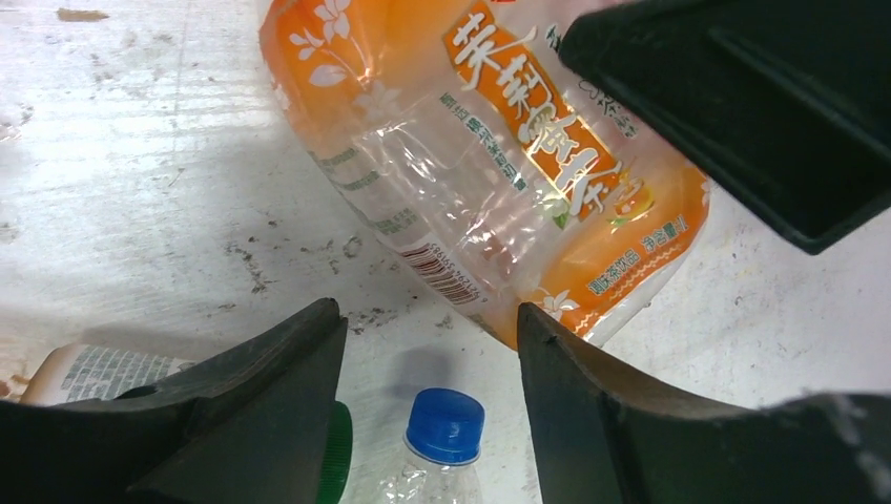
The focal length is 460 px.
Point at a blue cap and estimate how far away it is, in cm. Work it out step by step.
Pixel: (443, 433)
Endpoints: (437, 462), (455, 390)
Apparent span = √((455 - 437)² + (462 - 390)²) = 74 px
True span ≈ 2.8 cm
Distance = focal length · true span / apparent span = 460 · 2.8 / 74 = 17.4 cm
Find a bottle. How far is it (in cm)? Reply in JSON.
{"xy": [431, 475], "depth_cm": 22.2}
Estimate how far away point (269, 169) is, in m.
0.17
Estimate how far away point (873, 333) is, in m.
0.36
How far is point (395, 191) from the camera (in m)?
0.13
